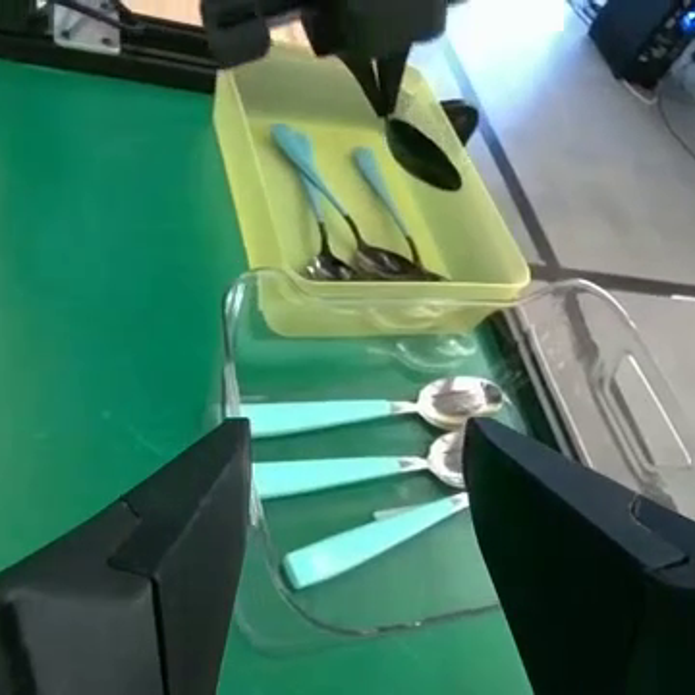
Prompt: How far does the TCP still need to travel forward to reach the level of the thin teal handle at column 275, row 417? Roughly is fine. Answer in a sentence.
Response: Ignoring sideways offset, the thin teal handle at column 275, row 417 is ahead of the fingertips along the tool axis by 24 centimeters.

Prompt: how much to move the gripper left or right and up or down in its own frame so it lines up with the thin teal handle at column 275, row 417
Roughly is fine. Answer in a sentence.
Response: In the gripper's own frame, pointing the fingers straight at the thin teal handle at column 275, row 417 calls for a shift of 3 centimeters to the left and 12 centimeters down.

